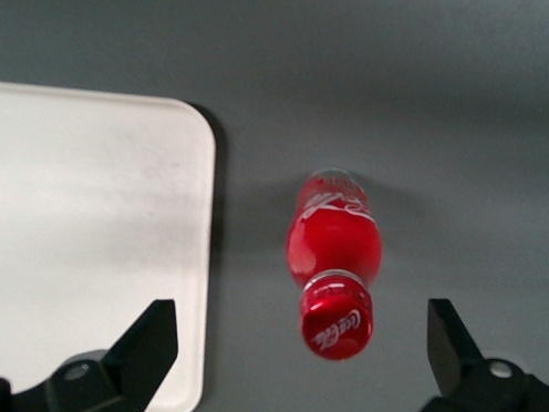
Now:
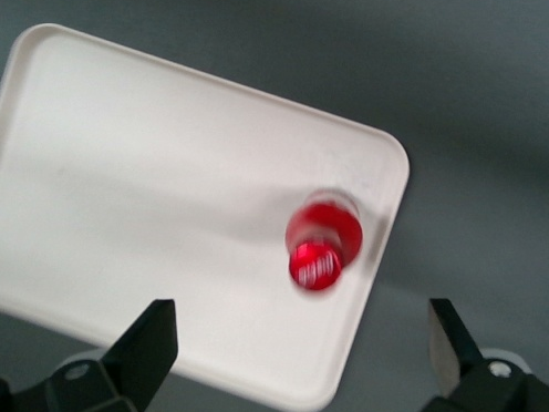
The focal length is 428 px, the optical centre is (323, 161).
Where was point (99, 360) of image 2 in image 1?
on the gripper
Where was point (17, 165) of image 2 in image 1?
out of view
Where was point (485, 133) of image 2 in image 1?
[300, 72]
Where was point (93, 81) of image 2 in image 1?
out of view
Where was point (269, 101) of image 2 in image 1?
[38, 92]
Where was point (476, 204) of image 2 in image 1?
[309, 157]
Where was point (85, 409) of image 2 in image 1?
on the gripper
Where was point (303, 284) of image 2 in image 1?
moved
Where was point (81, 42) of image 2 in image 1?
out of view
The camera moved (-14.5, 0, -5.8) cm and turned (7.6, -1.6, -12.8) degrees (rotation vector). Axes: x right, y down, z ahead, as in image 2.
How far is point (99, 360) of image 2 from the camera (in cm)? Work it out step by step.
Match in image 1: it moves with the camera, so can't triangulate
Depth ≈ 10.6 cm
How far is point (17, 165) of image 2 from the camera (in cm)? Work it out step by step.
Match in image 1: out of view, so can't triangulate
Depth ≈ 39.9 cm
